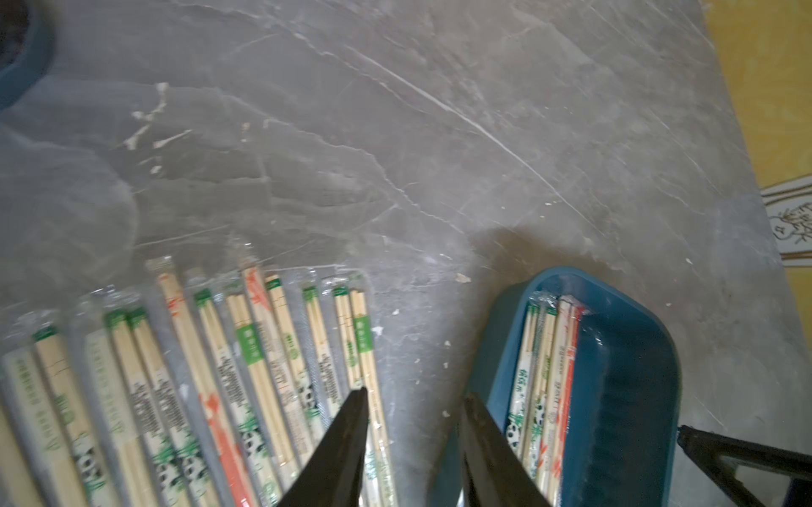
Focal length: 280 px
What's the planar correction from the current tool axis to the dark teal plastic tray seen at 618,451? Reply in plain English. Move 18.7 centimetres to the right and 17.6 centimetres down.
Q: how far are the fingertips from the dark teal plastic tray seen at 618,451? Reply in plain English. Distance is 27.0 centimetres.
